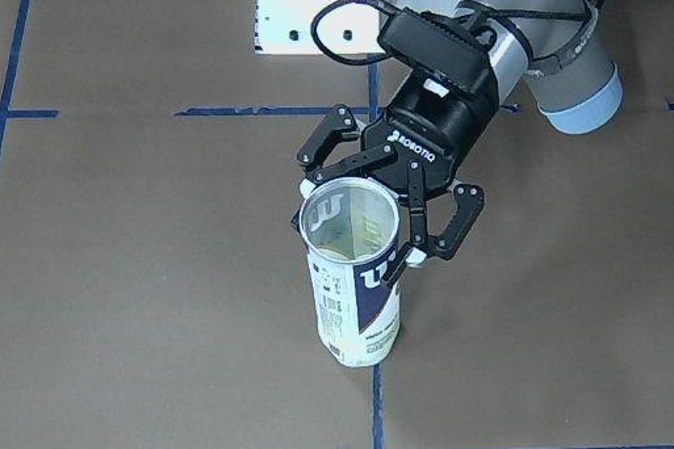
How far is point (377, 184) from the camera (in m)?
0.71
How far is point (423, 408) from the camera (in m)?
0.85
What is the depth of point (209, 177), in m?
0.95
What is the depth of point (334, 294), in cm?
73.9
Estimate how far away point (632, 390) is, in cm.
87.8
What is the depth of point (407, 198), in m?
0.71
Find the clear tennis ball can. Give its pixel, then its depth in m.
(350, 225), 0.764 m
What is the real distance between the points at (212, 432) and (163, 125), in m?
0.36
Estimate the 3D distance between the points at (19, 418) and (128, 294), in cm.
15.3
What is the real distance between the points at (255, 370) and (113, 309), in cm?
15.4
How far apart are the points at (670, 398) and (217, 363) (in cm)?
43.6
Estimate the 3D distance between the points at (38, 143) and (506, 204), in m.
0.50
